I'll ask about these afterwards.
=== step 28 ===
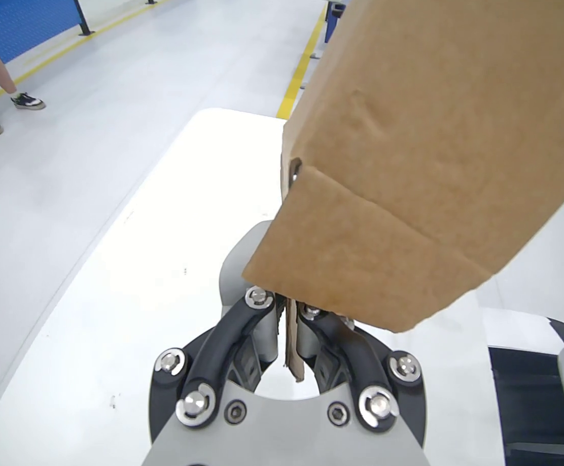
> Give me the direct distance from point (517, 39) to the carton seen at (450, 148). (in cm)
2.4 cm
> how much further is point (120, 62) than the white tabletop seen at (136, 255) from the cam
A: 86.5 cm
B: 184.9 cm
B: 184.9 cm
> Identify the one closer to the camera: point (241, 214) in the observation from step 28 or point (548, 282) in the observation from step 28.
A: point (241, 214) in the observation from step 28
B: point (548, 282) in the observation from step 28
A: point (241, 214) in the observation from step 28
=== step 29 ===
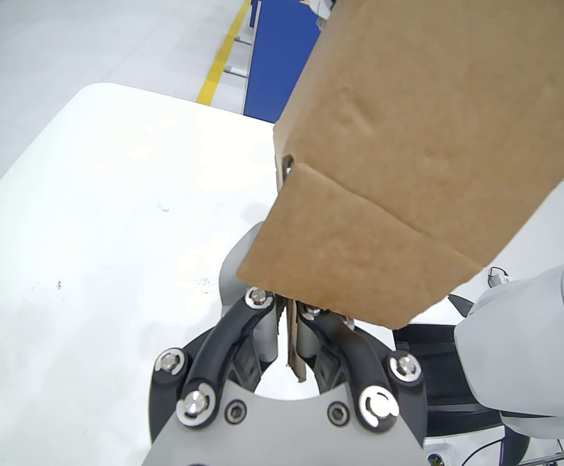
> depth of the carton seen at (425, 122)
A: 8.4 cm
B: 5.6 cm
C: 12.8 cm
B: 5.6 cm
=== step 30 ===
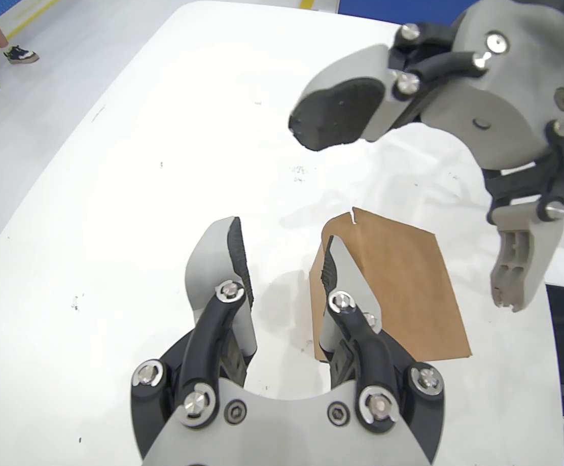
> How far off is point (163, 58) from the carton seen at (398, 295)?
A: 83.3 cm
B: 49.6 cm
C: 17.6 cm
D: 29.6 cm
B: 49.6 cm
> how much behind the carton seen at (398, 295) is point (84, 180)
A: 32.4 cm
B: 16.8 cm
B: 16.8 cm
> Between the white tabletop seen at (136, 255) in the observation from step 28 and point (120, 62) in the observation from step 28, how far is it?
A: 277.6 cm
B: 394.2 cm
A: 277.6 cm
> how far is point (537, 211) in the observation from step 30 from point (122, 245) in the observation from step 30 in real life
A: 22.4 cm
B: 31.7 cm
B: 31.7 cm
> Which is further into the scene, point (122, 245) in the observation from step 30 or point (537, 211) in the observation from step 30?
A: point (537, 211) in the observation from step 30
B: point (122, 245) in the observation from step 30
B: point (122, 245) in the observation from step 30
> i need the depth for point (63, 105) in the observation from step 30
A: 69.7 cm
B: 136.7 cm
B: 136.7 cm
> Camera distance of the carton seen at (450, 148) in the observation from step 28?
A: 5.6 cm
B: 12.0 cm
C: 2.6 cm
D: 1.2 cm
A: 5.6 cm
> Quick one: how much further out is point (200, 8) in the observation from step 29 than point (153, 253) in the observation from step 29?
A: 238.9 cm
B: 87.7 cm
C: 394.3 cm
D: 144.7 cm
A: 238.9 cm
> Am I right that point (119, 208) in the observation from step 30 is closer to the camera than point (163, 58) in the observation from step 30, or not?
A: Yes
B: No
A: Yes
